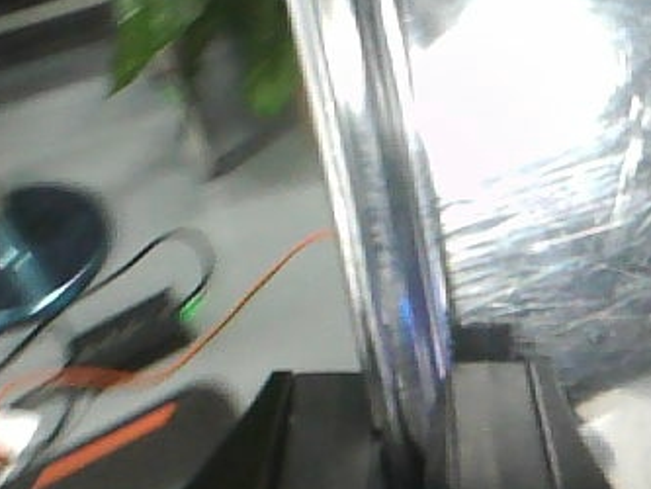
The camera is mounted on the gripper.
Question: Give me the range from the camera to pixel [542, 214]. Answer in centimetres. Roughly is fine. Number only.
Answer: 17

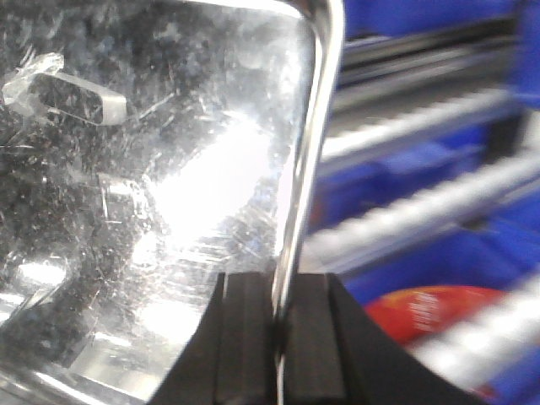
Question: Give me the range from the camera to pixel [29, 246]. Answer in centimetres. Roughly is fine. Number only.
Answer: 18

